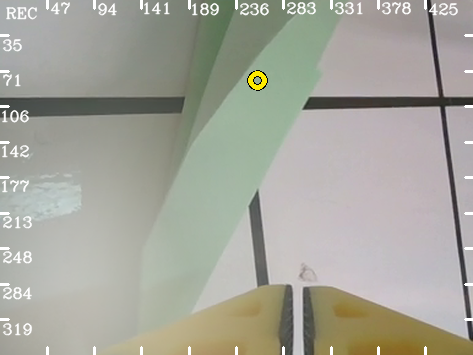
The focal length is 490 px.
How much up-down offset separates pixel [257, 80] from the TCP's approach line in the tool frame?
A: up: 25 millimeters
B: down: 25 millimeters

A

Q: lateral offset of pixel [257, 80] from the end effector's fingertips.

Left: 11 millimeters.

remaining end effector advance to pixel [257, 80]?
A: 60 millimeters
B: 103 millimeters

A

